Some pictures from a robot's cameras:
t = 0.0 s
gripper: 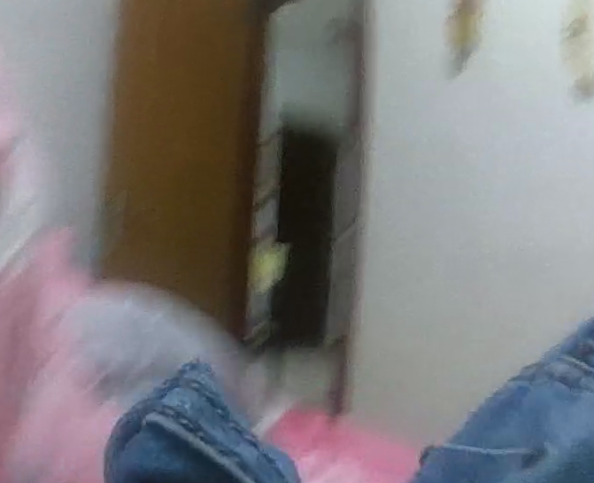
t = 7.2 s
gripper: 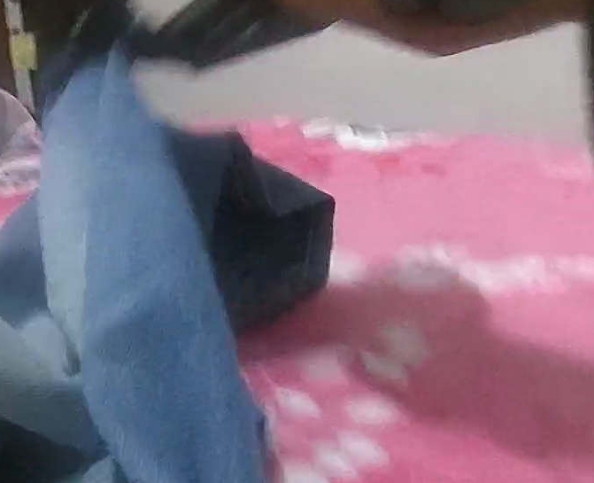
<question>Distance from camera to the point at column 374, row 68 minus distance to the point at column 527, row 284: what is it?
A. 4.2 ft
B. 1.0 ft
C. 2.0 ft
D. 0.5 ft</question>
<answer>A</answer>
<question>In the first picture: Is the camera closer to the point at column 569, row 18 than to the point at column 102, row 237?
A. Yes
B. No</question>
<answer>A</answer>
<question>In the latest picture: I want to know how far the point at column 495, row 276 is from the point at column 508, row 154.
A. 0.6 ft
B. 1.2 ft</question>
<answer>B</answer>
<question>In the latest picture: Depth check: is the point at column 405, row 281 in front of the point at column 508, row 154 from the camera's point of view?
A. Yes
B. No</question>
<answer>A</answer>
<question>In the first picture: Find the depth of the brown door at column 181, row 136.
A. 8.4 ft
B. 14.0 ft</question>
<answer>A</answer>
